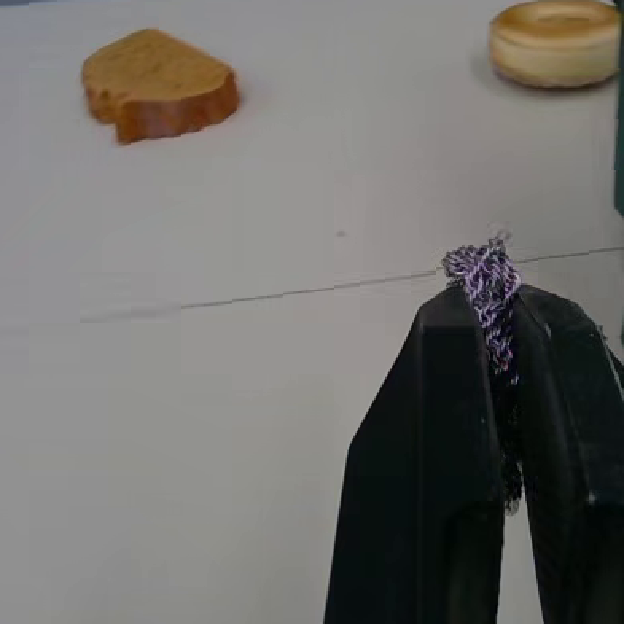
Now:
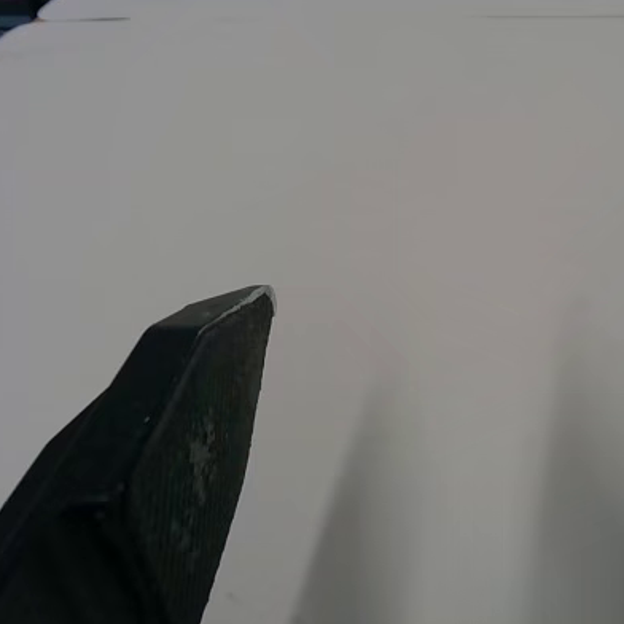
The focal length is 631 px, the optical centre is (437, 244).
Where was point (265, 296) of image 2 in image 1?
on the gripper
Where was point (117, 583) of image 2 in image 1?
on the gripper
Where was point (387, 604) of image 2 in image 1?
out of view
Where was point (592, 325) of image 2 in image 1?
out of view
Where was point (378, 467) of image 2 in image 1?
out of view
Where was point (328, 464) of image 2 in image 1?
out of view
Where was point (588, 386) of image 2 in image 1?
out of view
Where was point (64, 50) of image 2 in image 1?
out of view
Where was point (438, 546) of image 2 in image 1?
out of view
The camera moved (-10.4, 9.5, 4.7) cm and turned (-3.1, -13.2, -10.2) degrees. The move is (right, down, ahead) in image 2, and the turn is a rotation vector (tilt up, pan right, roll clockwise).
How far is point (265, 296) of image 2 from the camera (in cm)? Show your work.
Match in image 1: it moves with the camera, so can't triangulate
Depth by eye ≈ 9.7 cm
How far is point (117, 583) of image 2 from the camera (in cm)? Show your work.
Match in image 1: it moves with the camera, so can't triangulate
Depth by eye ≈ 5.7 cm
